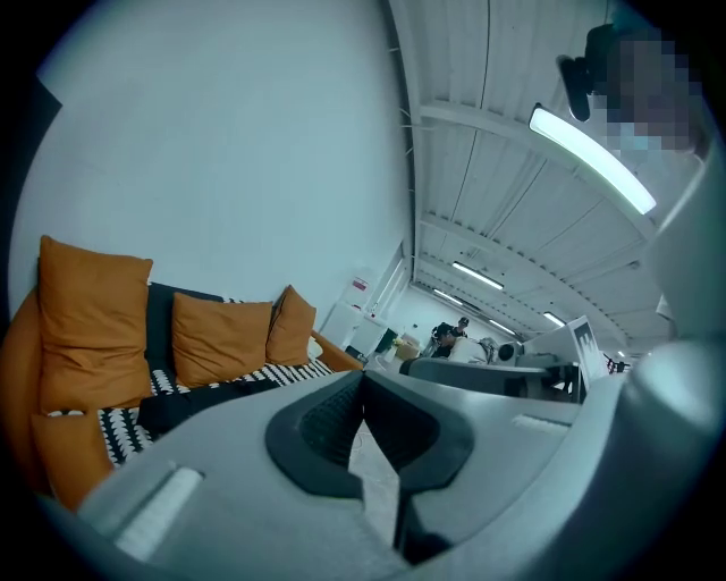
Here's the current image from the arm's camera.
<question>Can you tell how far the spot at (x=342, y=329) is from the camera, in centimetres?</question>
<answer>180.4 centimetres</answer>
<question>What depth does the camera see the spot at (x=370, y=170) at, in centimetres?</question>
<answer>131.2 centimetres</answer>
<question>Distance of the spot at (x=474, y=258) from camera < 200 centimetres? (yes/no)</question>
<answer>no</answer>
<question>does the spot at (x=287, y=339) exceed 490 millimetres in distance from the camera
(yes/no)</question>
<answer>yes</answer>
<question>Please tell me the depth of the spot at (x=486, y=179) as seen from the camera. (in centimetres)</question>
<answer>150.3 centimetres</answer>
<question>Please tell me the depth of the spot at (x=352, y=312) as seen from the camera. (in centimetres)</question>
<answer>181.6 centimetres</answer>
